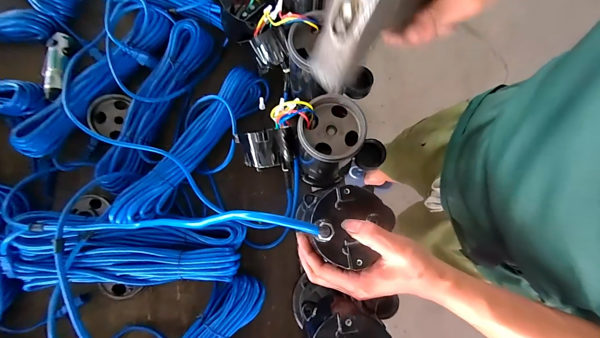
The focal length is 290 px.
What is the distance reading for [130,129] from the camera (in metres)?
0.507

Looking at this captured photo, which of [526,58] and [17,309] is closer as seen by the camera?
[17,309]

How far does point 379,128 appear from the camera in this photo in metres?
1.512

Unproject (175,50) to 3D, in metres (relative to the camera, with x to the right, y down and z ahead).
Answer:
(-0.237, -0.226, 0.546)

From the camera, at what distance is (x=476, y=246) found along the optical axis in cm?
38.6

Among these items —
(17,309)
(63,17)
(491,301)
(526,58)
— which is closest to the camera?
(491,301)

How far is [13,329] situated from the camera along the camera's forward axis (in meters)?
0.477

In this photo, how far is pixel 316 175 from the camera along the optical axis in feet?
1.699

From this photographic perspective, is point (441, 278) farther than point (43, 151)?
No

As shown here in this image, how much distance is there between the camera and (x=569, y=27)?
1.183 meters

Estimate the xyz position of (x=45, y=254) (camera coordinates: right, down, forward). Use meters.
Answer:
(-0.400, 0.134, 0.449)

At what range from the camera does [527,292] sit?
0.391 meters

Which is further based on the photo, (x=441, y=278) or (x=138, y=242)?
(x=138, y=242)

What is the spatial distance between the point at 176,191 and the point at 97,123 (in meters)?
0.200

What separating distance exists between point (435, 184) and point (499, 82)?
1.169 meters

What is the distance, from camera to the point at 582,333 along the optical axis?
26.8 cm

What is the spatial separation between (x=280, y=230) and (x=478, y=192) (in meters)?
0.319

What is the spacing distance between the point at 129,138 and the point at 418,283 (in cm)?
50.2

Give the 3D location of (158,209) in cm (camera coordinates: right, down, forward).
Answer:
(-23.9, 6.9, 48.4)

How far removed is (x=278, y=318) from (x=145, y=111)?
44.2 cm

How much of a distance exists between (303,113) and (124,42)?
409mm

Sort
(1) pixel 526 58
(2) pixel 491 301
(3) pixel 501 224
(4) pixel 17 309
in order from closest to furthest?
(2) pixel 491 301
(3) pixel 501 224
(4) pixel 17 309
(1) pixel 526 58

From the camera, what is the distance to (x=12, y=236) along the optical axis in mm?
416
